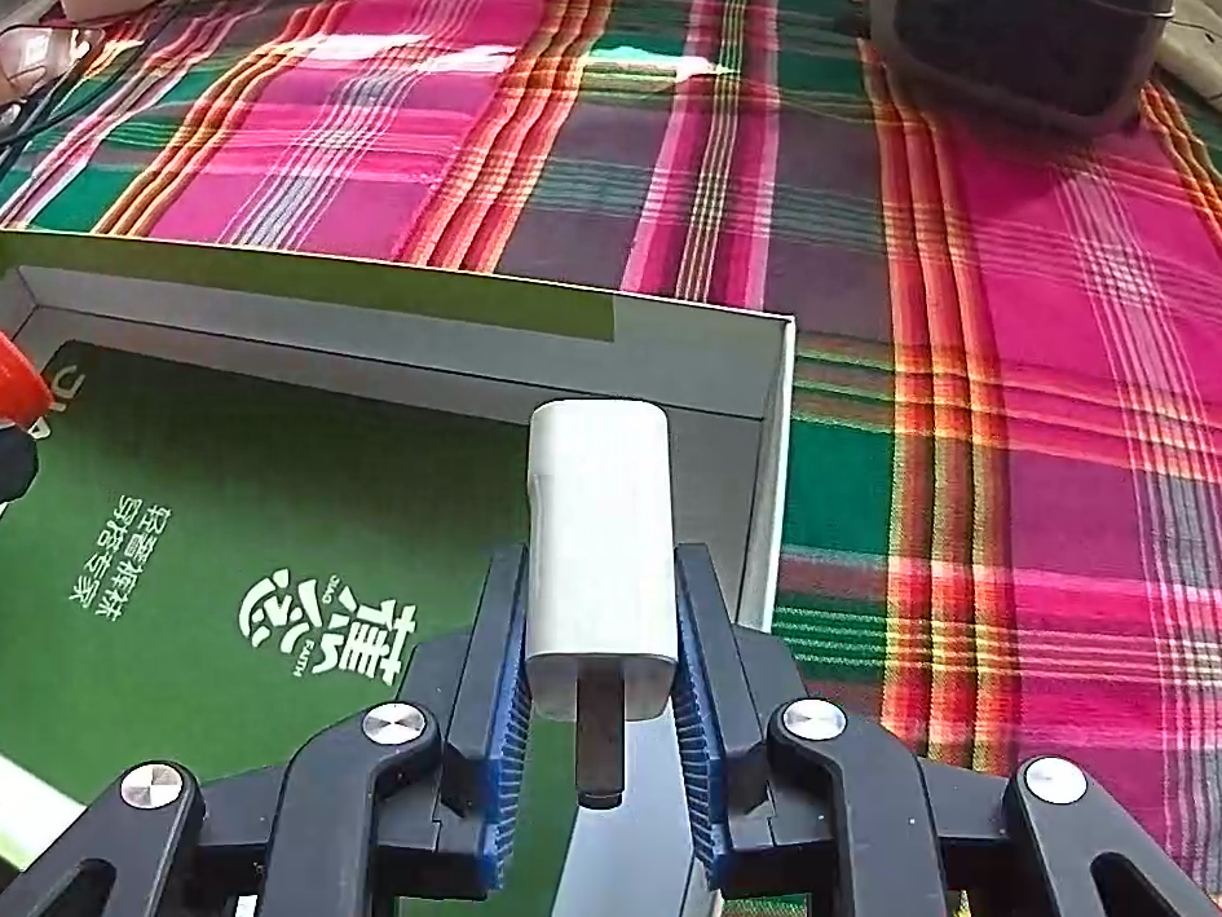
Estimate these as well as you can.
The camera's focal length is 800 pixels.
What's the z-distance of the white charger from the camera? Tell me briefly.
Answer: Looks like 0.097m.
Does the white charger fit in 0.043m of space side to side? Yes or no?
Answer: yes
